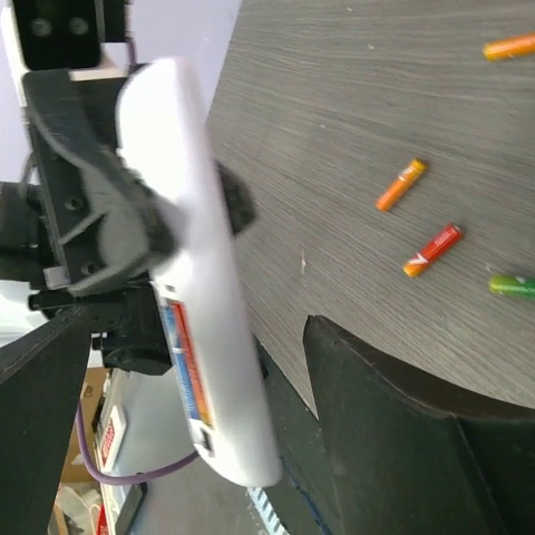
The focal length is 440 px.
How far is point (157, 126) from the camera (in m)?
0.129
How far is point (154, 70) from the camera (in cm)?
12.7
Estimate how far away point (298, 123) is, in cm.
42.9
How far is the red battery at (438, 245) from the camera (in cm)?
27.0
